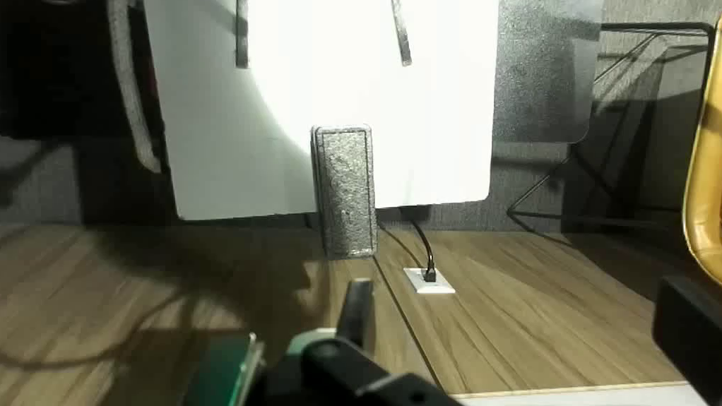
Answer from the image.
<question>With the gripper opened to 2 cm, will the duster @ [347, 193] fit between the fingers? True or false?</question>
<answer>False</answer>
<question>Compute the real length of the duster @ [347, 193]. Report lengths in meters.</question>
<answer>0.122 m</answer>
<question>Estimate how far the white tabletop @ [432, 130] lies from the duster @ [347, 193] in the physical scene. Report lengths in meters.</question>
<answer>0.101 m</answer>
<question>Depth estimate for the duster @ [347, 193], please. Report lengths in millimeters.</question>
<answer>471 mm</answer>
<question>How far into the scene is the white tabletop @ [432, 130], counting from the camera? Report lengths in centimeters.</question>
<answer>49.0 cm</answer>
